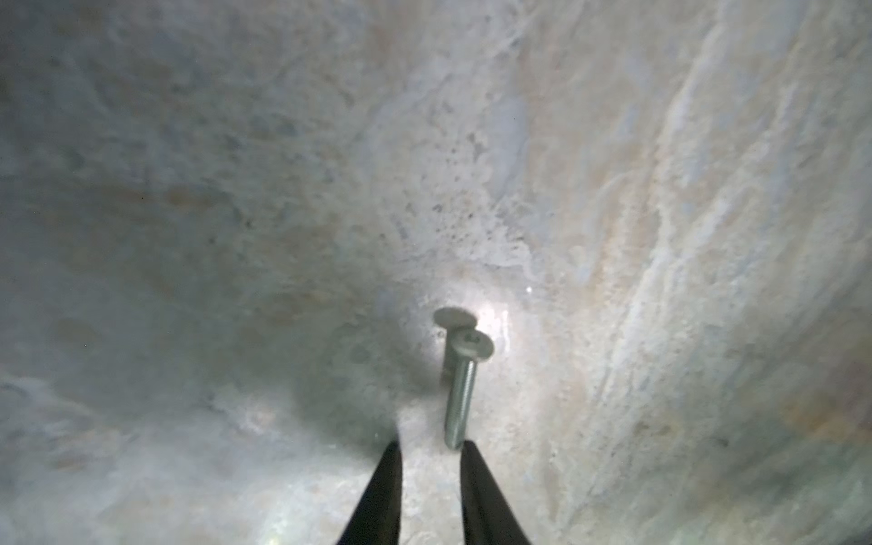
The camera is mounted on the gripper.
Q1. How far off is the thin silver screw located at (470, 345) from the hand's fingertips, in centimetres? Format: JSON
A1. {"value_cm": 3.7}

